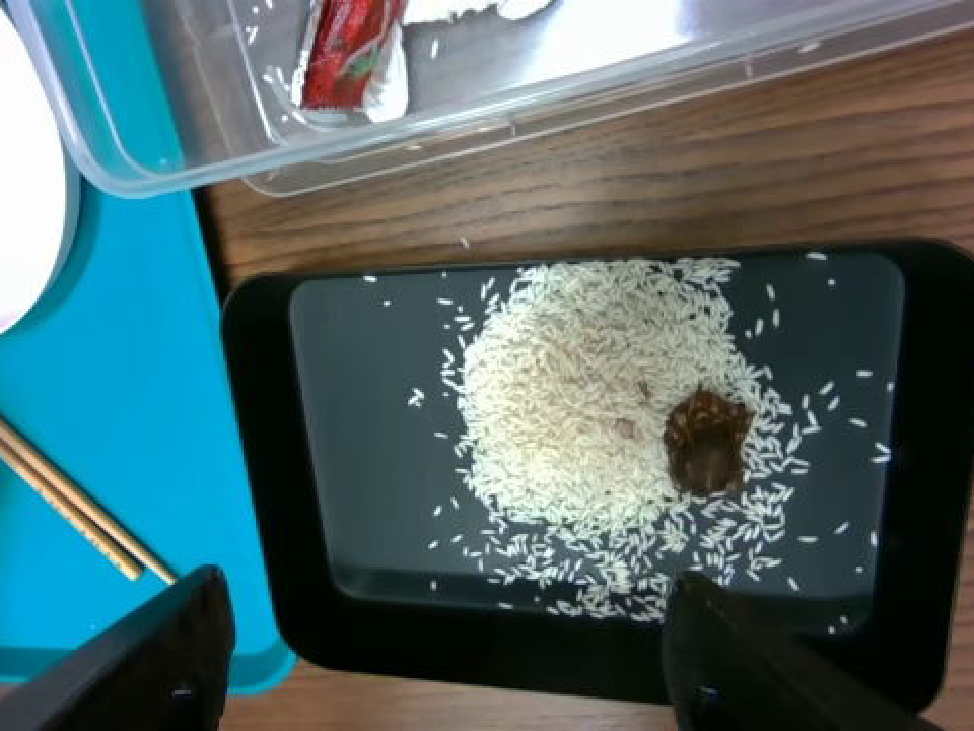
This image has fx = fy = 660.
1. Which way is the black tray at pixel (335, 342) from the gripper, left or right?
left
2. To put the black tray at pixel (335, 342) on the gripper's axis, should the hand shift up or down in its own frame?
down
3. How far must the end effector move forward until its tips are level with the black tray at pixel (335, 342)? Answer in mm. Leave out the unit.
203
